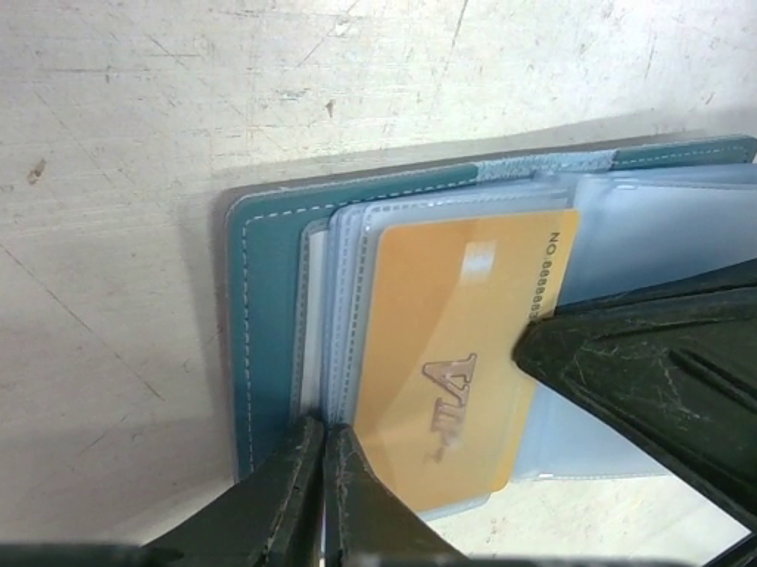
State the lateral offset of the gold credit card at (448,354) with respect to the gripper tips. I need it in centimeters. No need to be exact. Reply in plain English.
I'd say 3 centimeters to the right.
